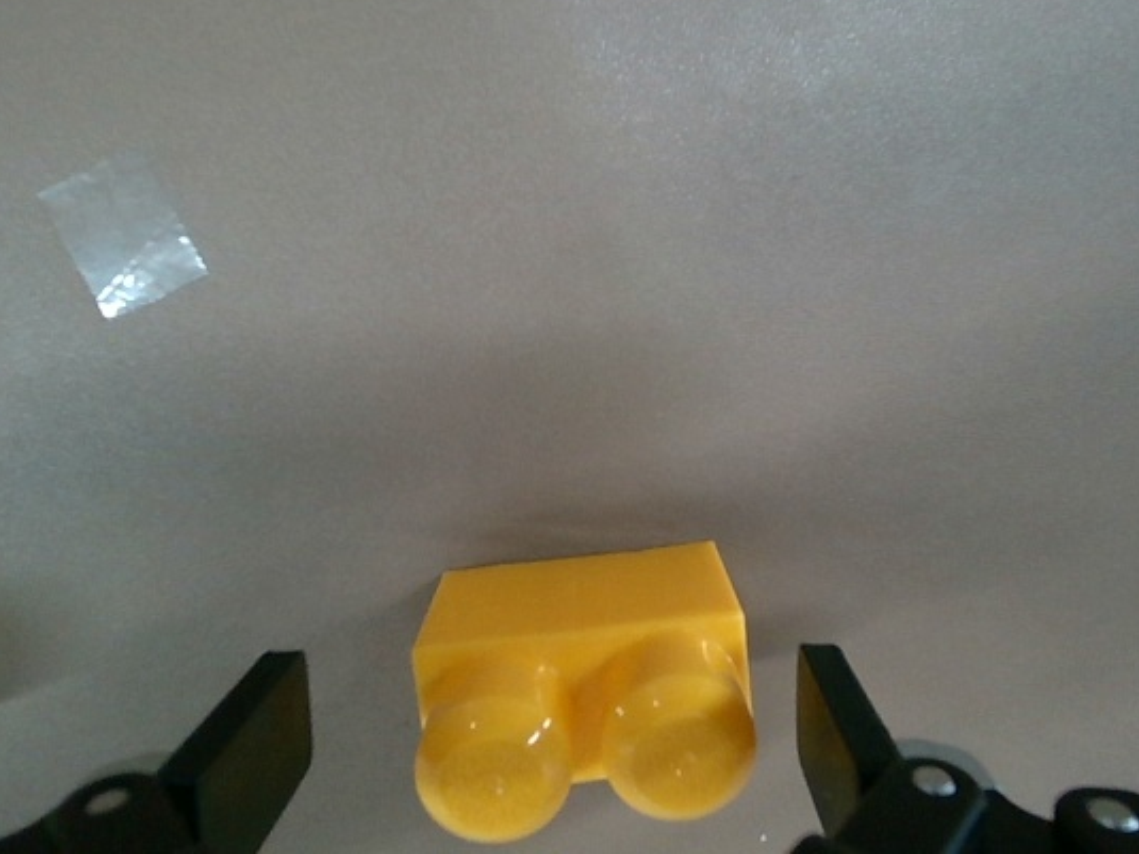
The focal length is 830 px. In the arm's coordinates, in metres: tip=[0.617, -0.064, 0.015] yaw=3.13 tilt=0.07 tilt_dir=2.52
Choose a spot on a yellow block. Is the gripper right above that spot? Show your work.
Yellow block: at (586, 667)
Going straight down, the gripper lands at: (557, 664)
Offset right in the image ≈ 0.006 m
Offset up in the image ≈ 0.005 m
Image right, in the arm's axes = (cos(yaw), sin(yaw)) = (cos(3.13), sin(3.13)) = (-1.000, 0.012)
Image up, in the arm's axes = (-sin(yaw), cos(yaw)) = (-0.012, -1.000)
Move = offset right * image right + offset up * image up = 0.006 * (-1.000, 0.012) + 0.005 * (-0.012, -1.000) = (-0.006, -0.005) m
New position = tip + move = (0.617, -0.064) + (-0.006, -0.005) = (0.611, -0.069) m
Length of the move = sqrt((-0.006)^2 + (-0.005)^2) = 0.008 m
Lined up (within 0.02 m)? 0.008 < 0.02, so yes
